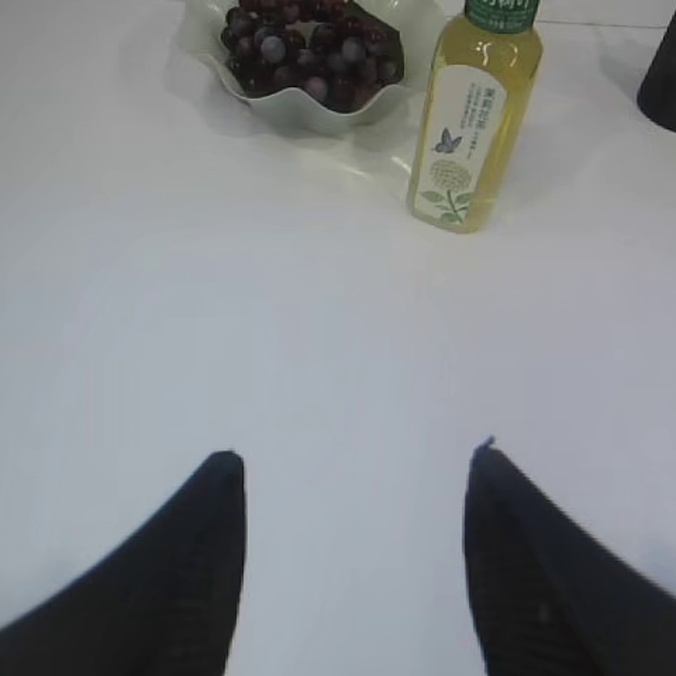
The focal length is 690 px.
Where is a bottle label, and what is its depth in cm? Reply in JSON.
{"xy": [471, 97], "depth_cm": 38.7}
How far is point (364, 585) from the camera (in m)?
0.328
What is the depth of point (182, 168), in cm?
48.3
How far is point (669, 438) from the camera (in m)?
0.381
